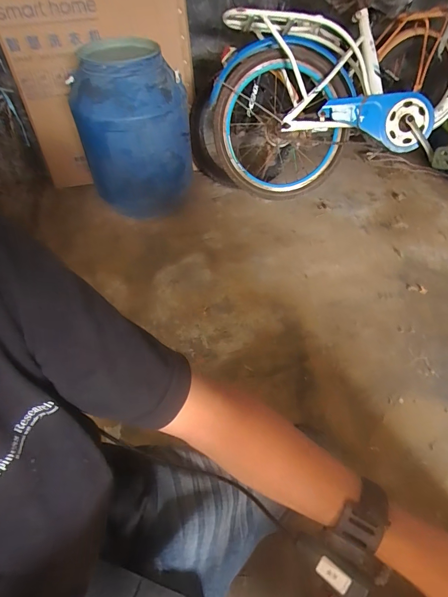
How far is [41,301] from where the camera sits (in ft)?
0.696

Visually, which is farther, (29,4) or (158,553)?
(29,4)

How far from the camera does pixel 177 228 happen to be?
4.426 feet

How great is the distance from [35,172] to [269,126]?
103.1 cm

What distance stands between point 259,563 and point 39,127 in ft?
5.329

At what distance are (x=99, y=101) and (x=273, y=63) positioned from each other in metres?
0.622

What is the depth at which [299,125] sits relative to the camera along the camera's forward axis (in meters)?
1.220

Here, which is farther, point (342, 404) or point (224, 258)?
point (224, 258)

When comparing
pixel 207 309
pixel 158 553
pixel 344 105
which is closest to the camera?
pixel 158 553

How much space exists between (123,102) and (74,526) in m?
1.073

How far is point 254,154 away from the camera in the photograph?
4.516ft

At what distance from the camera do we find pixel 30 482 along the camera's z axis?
0.824 feet

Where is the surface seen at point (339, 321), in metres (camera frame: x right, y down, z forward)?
(0.351, 0.069, 1.035)

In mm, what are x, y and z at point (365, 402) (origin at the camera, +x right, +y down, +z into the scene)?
(359, 263, 867)

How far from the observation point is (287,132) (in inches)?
49.23

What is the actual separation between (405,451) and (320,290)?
1.728 ft

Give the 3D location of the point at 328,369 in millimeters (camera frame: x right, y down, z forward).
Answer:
(282, 192, 925)

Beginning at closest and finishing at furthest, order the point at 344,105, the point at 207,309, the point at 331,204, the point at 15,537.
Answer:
1. the point at 15,537
2. the point at 207,309
3. the point at 344,105
4. the point at 331,204

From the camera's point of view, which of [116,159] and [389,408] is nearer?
[389,408]

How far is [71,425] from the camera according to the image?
0.902 feet

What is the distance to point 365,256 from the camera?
48.96 inches

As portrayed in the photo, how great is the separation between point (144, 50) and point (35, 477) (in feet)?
4.116

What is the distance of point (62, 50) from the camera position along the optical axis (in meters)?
1.161
